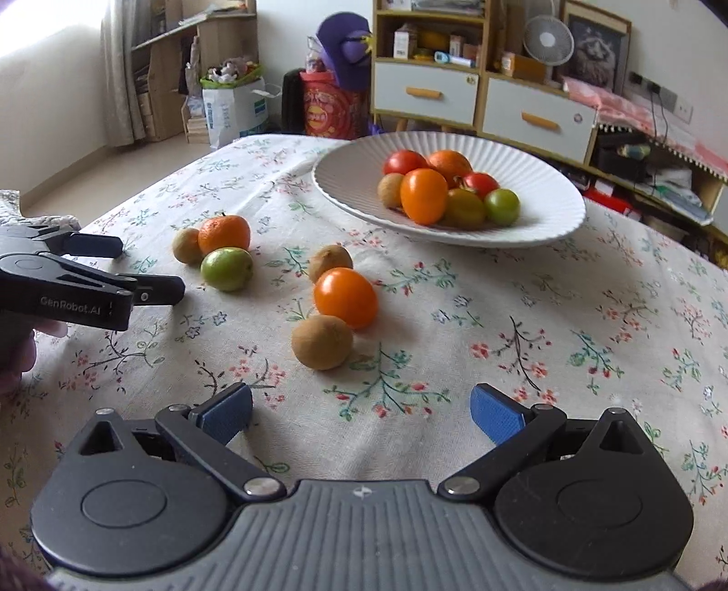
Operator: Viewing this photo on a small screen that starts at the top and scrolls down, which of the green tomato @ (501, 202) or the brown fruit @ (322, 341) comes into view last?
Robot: the brown fruit
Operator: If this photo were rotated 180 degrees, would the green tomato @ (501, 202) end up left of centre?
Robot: yes
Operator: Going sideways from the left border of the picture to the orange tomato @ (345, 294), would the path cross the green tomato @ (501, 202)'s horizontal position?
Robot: no
